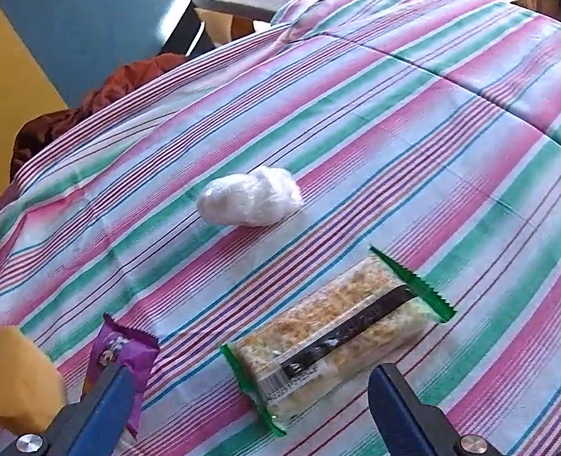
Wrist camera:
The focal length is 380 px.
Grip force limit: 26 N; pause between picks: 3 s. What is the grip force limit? 26 N
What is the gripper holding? Nothing that can be seen
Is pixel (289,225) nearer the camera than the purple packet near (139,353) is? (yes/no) no
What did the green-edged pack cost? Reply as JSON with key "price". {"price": "can't tell from the photo"}
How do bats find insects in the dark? Many bats use echolocation, listening for the echoes of their calls.
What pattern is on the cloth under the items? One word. Striped
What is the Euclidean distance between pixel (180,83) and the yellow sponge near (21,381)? 36.7 cm
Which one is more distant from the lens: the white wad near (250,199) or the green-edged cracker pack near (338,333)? the white wad
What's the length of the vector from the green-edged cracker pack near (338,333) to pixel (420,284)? 5.2 cm
